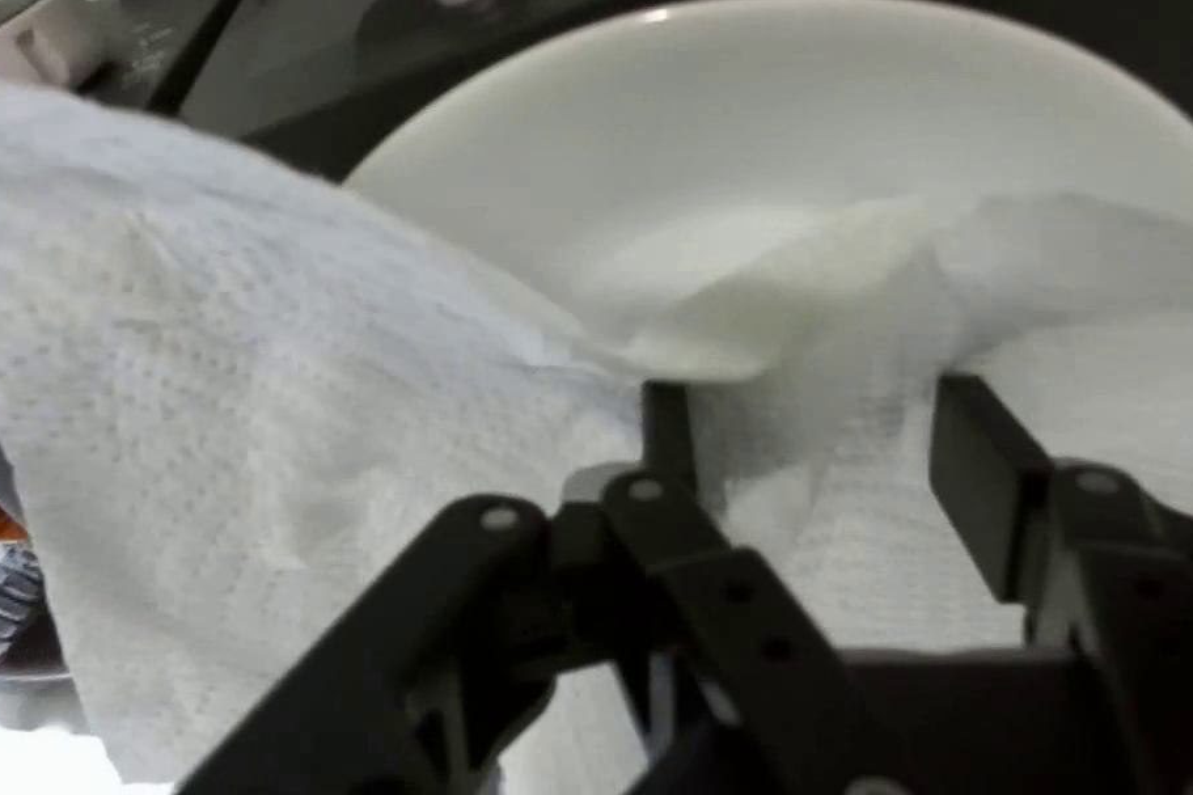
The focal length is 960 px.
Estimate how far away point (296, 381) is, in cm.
15.4
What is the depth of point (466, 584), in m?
0.104
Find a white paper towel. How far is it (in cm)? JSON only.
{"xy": [265, 377], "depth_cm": 15.4}
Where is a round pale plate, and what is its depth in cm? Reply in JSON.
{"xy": [638, 155], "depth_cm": 13.5}
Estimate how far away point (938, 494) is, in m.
0.166
